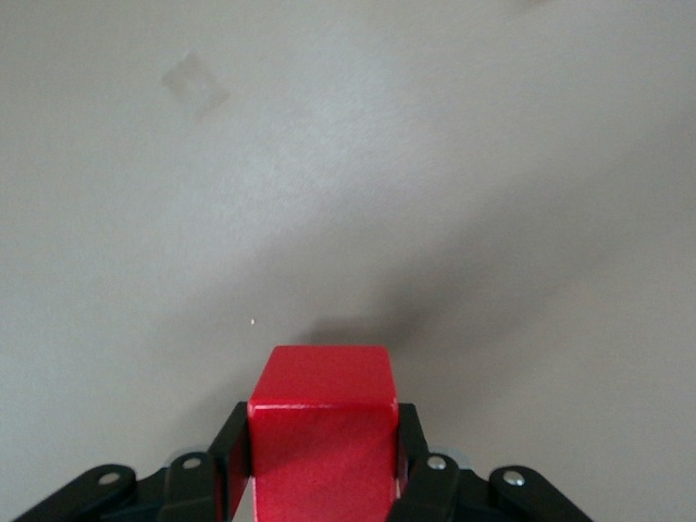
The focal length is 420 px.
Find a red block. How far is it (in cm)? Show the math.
Location: (322, 402)
Edges: (250, 433), (396, 433)
Apparent size = 396 − 250 = 146 px
True size ≈ 4.8 cm
Depth = focal length × true size / apparent size = 420 × 4.8 / 146 = 13.8 cm
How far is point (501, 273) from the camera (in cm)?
23.7
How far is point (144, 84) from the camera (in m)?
0.214
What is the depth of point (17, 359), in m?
0.226
